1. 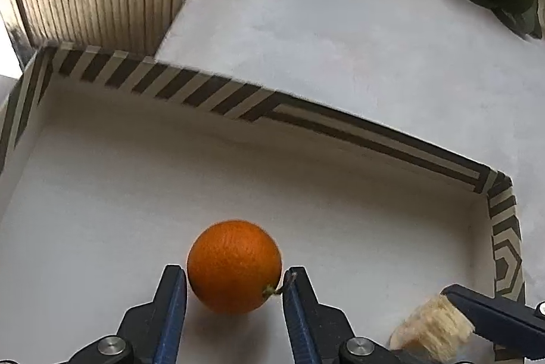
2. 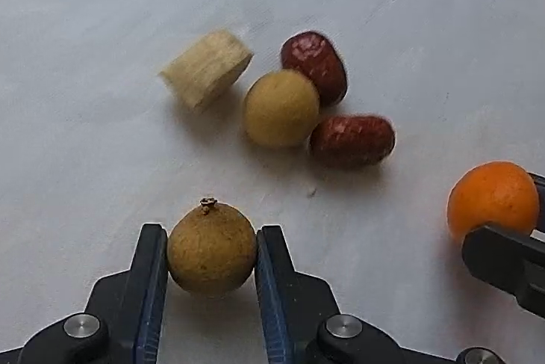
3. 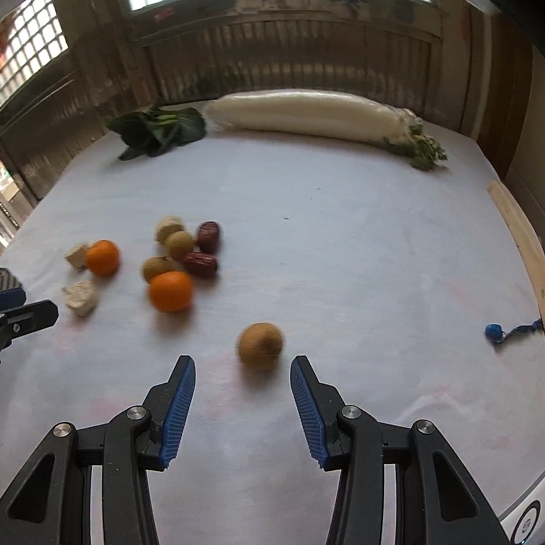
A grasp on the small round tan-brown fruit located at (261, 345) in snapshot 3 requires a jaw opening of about 25 millimeters.
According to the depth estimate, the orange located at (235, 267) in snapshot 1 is 108 millimeters from the camera.
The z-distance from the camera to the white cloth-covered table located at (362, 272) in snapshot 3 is 176 millimeters.
